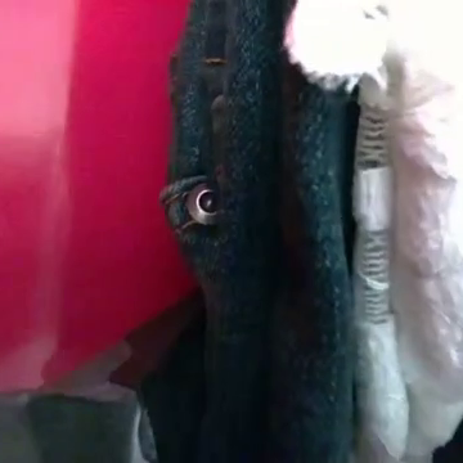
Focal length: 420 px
Give me the in-plane correction for aiming the gripper at the white tag. [m] Leave out the unit. Use signs: + is left and up.
[-0.006, 0.042]
Tell me the distance from the viewpoint to the white tag. [m] Leave out the unit.
0.062
